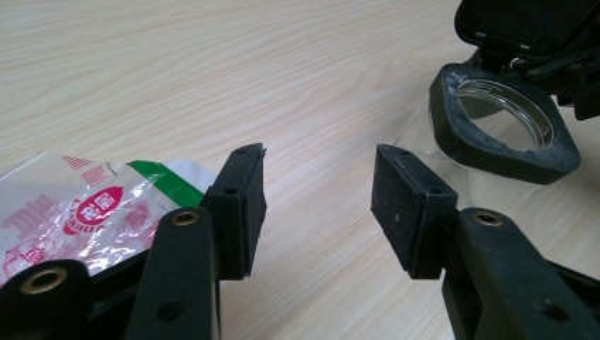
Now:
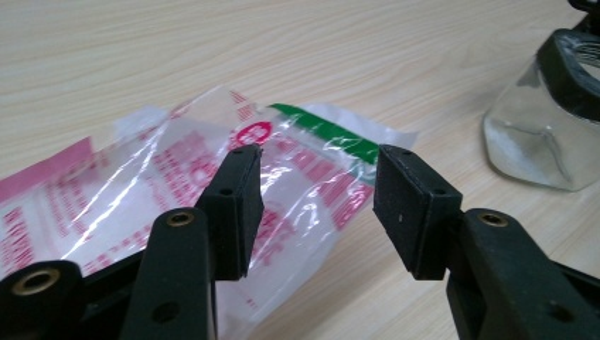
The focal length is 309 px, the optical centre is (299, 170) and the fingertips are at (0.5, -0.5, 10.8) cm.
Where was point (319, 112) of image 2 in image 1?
[181, 171]
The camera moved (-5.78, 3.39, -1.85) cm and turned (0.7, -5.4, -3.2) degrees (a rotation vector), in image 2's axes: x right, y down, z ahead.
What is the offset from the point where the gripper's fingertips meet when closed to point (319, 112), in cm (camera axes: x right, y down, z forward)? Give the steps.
Match in image 1: (181, 171)
Lens distortion: small
Without the rotation = (181, 171) rotated by (-0.7, 5.4, 3.2) degrees = (213, 169)
Shift in x = 213 − 319 = -106 px
Pixels from centre = 213 − 299 = -86 px
Depth = (focal length × move right − pixels from centre × move ahead) / shift = (309 × (-5.78) − (-86) × (-1.85)) / (-106) = (-1786.02 − 159.1) / (-106) = -1945.12 / (-106) = 18.4 cm
Right of the camera = (x − centre x) × depth / focal length = (319 − 299) × 18.4 / 309 = 1.2 cm
Down from the camera = (y − centre y) × depth / focal length = (112 − 170) × 18.4 / 309 = -3.5 cm
From the fingertips = (right, down, depth) − fingertips = (1.2, -3.5, 18.4) − (0.5, -0.5, 10.8) = (0.7, -3.0, 7.6) cm
Between the fingers? no
